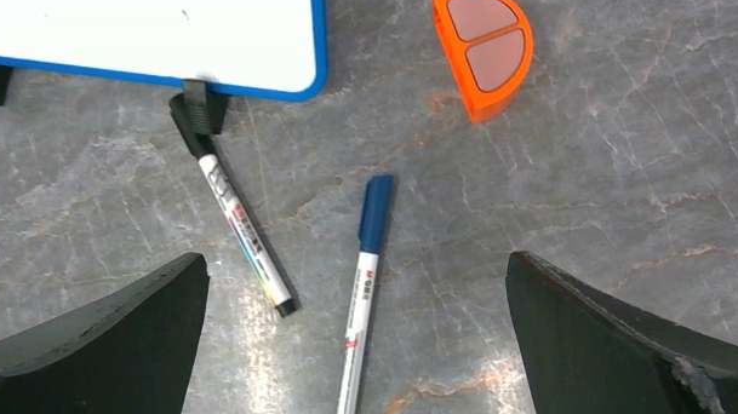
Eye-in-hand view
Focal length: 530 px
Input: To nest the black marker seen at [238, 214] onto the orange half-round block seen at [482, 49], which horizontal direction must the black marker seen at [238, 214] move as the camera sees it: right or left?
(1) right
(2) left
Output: (1)
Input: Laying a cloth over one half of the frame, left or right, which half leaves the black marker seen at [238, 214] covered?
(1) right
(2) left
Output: (2)
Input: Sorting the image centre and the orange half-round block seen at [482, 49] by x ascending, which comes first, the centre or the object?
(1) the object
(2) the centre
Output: (2)
